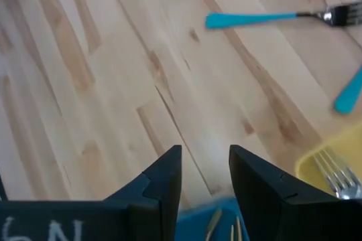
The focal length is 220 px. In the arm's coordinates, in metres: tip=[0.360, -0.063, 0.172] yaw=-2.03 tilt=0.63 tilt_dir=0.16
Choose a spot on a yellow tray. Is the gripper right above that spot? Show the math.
Yellow tray: pixel (359, 150)
Going straight down, the gripper lands at: (253, 153)
Gap right in the picture ≈ 0.108 m
Gap up in the picture ≈ 0.004 m
Picture right, in the arm's axes = (cos(yaw), sin(yaw)) = (cos(-2.03), sin(-2.03)) = (-0.443, -0.896)
Picture up, in the arm's axes = (-sin(yaw), cos(yaw)) = (0.896, -0.443)
Move = gap right · picture right + gap up · picture up = 0.108 · (-0.443, -0.896) + 0.004 · (0.896, -0.443) = (-0.044, -0.099) m
New position = tip + move = (0.360, -0.063) + (-0.044, -0.099) = (0.316, -0.162) m
Distance to move = √((-0.044)² + (-0.099)²) = 0.108 m
Lined up (within 0.02 m)? 0.108 ≥ 0.02, so no
